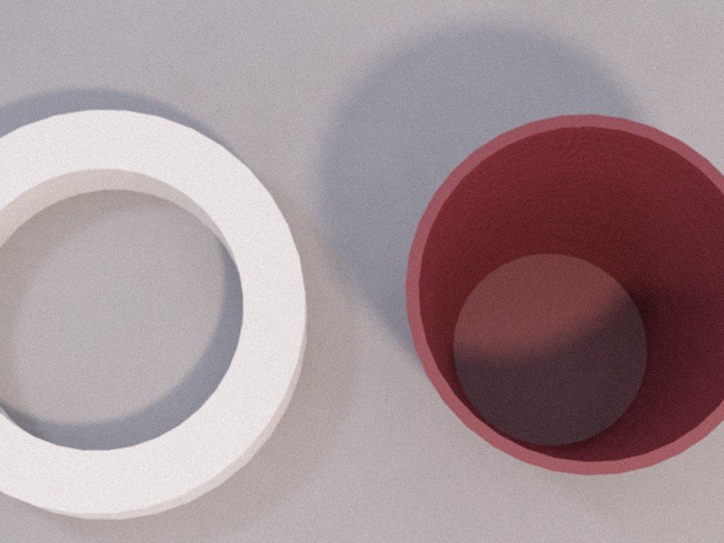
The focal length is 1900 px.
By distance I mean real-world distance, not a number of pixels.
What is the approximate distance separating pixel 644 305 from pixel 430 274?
8.6 cm

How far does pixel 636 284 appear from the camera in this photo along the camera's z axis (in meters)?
0.514

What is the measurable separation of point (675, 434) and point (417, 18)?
162 mm

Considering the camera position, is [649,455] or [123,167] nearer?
[649,455]

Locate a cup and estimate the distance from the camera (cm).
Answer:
(576, 294), 52.3 cm

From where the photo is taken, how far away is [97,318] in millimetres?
525

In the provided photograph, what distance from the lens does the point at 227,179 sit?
0.508 metres

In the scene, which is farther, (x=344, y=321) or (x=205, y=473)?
(x=344, y=321)

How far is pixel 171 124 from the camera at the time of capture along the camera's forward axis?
0.511 metres

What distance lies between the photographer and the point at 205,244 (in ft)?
1.737

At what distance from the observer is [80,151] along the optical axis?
0.510 meters

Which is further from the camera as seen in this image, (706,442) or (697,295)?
(706,442)

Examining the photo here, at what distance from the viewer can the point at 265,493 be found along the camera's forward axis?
516 mm

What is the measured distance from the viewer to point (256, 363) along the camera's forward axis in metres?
0.499

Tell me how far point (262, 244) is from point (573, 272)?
87mm

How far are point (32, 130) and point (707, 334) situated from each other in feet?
0.613

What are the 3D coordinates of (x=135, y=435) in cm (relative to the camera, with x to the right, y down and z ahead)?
(-6.2, 4.5, 51.9)

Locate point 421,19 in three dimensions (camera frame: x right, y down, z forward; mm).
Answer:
(17, -72, 543)
